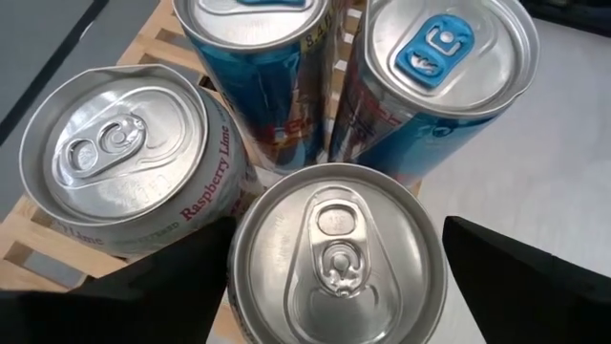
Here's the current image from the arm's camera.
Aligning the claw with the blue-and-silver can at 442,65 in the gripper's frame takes 26 millimetres to the right and 55 millimetres up.
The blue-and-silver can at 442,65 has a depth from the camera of 82 millimetres.
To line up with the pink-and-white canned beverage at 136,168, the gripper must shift left.
